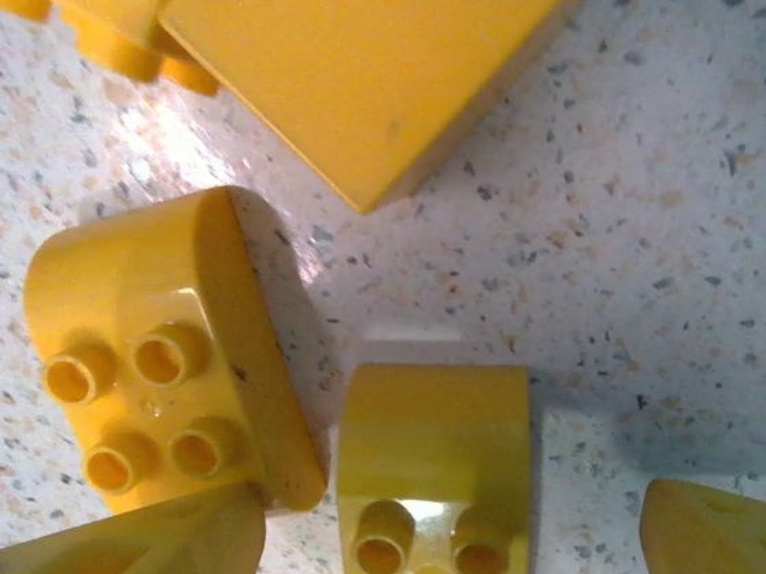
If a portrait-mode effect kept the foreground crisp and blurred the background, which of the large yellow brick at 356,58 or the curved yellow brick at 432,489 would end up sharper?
The large yellow brick.
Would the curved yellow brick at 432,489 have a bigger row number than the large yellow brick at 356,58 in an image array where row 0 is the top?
Yes.
